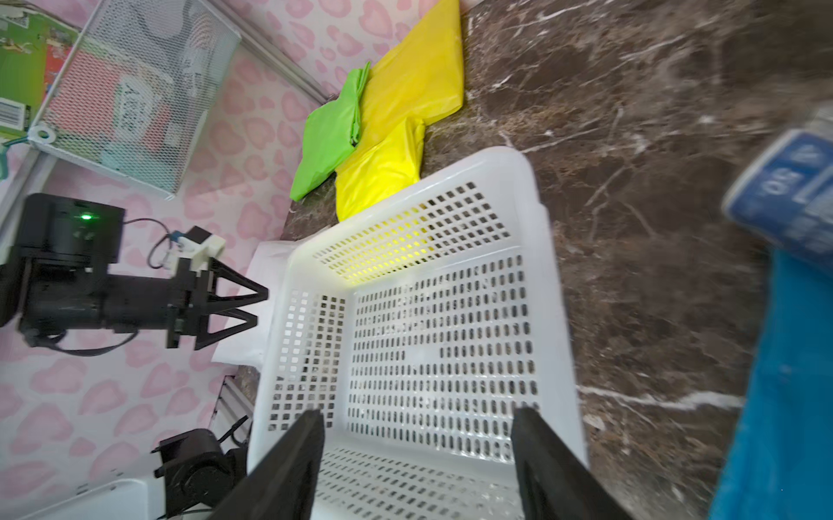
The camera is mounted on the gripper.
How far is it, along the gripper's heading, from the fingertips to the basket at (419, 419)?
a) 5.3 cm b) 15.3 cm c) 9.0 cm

b)

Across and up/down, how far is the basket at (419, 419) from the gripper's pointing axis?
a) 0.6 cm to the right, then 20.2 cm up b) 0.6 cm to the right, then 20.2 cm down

b)

